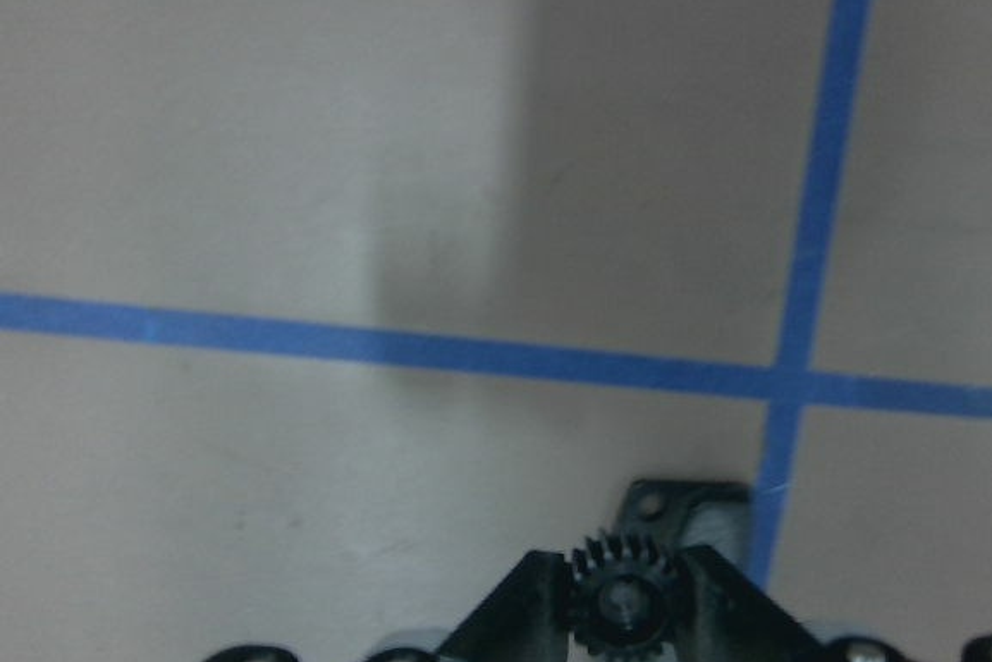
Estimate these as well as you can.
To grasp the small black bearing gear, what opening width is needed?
~1.9 centimeters

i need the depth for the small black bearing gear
~13.9 centimeters

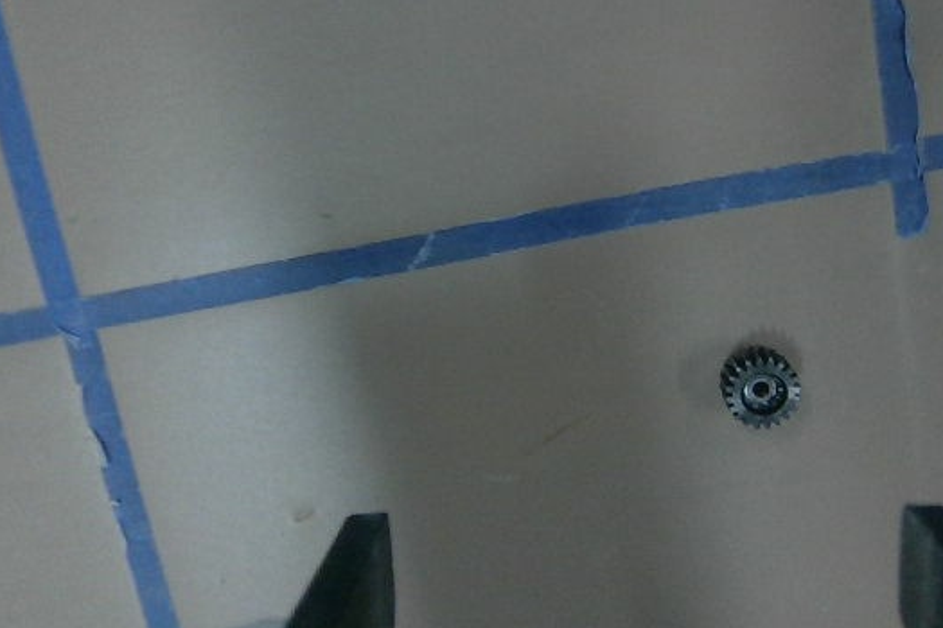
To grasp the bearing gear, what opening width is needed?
~2.2 centimeters

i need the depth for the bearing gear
~24.2 centimeters

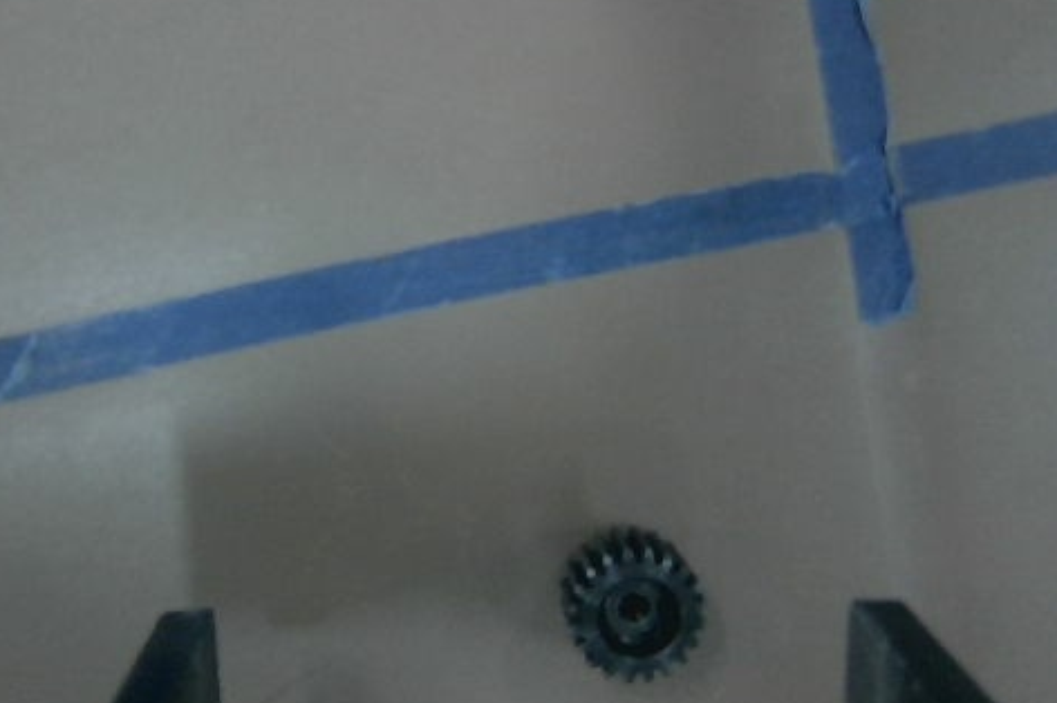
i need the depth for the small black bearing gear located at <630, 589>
~16.7 centimeters

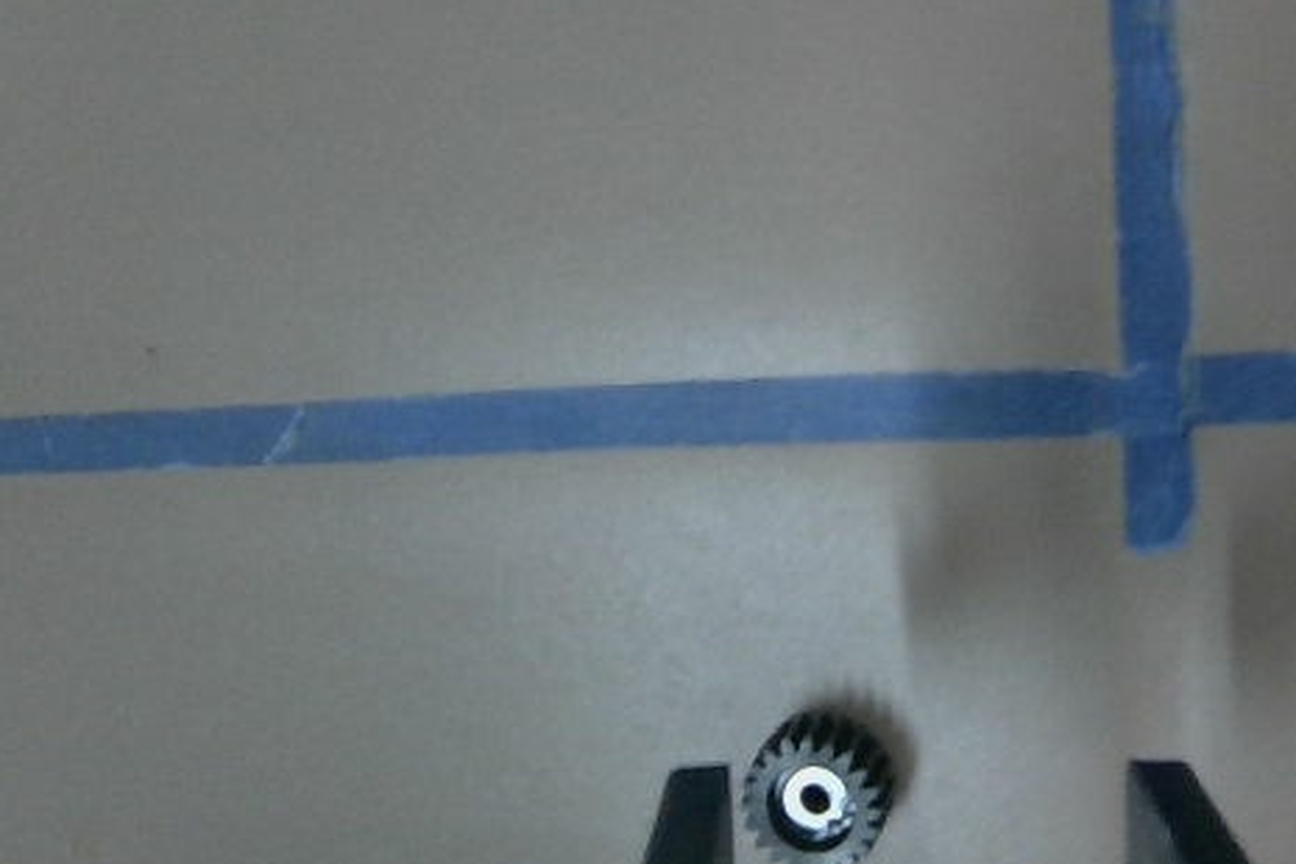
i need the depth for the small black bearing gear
~19.4 centimeters

